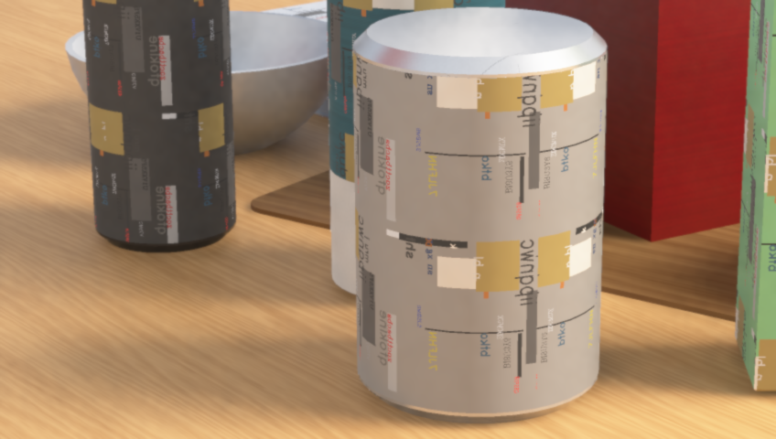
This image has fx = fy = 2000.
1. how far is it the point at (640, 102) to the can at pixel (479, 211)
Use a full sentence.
A string stretched from the point at (640, 102) to the can at pixel (479, 211) would measure 0.183m.
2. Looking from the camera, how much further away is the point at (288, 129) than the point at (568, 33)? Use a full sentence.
The depth of the point at (288, 129) exceeds that of the point at (568, 33) by 0.272m.
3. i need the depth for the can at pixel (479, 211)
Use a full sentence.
The can at pixel (479, 211) appears at a camera distance of 0.562m.
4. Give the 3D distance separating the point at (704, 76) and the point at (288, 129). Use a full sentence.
The 3D distance between the point at (704, 76) and the point at (288, 129) comes to 0.200m.
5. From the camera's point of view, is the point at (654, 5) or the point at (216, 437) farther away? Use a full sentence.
Between the point at (216, 437) and the point at (654, 5), the more distant from the lens is the point at (654, 5).
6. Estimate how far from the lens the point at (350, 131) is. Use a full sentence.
The point at (350, 131) sits 0.669m from the camera.
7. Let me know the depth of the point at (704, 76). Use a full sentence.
The z-distance from the camera to the point at (704, 76) is 0.729m.
